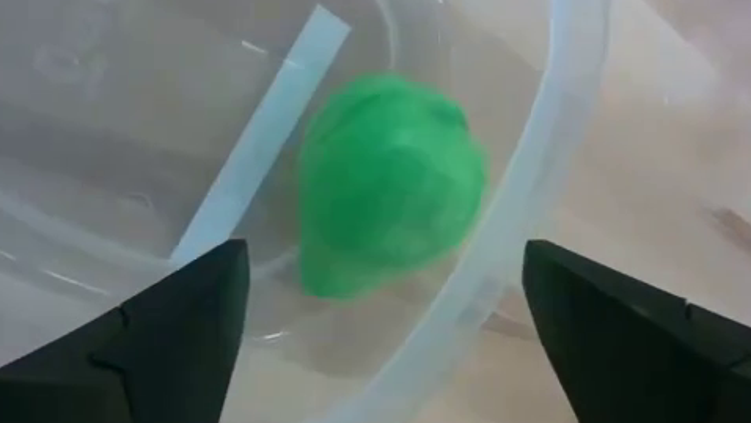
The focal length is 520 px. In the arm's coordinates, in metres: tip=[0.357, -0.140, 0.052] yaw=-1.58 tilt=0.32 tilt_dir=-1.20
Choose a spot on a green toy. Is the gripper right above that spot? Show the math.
Green toy: at (388, 192)
Where the gripper would land: (352, 214)
Error right in the image ≈ 0.010 m
Error up in the image ≈ 0.006 m
Image right, in the arm's axes = (cos(yaw), sin(yaw)) = (cos(-1.58), sin(-1.58)) = (-0.009, -1.000)
Image up, in the arm's axes = (-sin(yaw), cos(yaw)) = (1.000, -0.009)
Move = error right × image right + error up × image up = 0.010 × (-0.009, -1.000) + 0.006 × (1.000, -0.009) = (0.006, -0.010) m
Target = tip + move = (0.357, -0.140) + (0.006, -0.010) = (0.363, -0.150) m
Distance to move = √(0.006² + (-0.010)²) = 0.012 m
Lined up (within 0.02 m)? 0.012 < 0.02, so yes
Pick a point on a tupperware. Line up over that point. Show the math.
Tupperware: at (542, 129)
Where the gripper would land: (352, 214)
Error right in the image ≈ 0.091 m
Error up in the image ≈ 0.014 m
Image right, in the arm's axes = (cos(yaw), sin(yaw)) = (cos(-1.58), sin(-1.58)) = (-0.009, -1.000)
Image up, in the arm's axes = (-sin(yaw), cos(yaw)) = (1.000, -0.009)
Move = error right × image right + error up × image up = 0.091 × (-0.009, -1.000) + 0.014 × (1.000, -0.009) = (0.013, -0.091) m
Target = tip + move = (0.357, -0.140) + (0.013, -0.091) = (0.370, -0.231) m
Distance to move = √(0.013² + (-0.091)²) = 0.092 m
Already lined up (within 0.02 m)? 0.092 ≥ 0.02, so no
